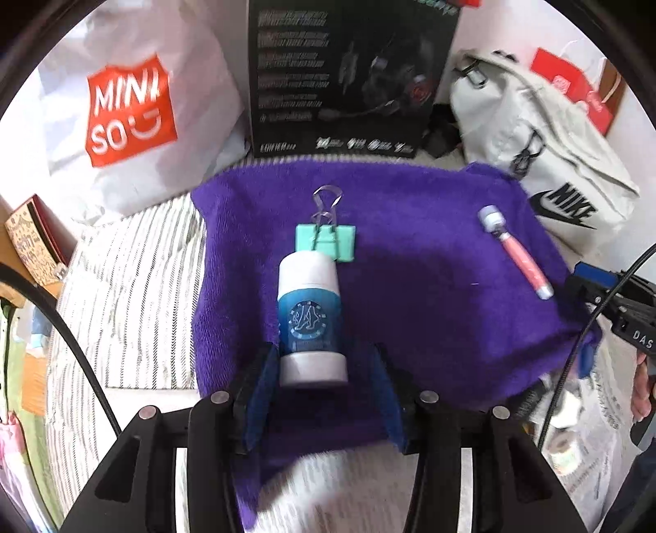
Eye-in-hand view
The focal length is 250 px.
Width across the small white bottle seen at (313, 361), please.
Answer:
3.3 cm
depth from camera for the purple towel seen at (431, 287)
Answer:
18.2 cm
How far is the small white bottle seen at (313, 361) from where the picture was taken?
Answer:
11.5 cm
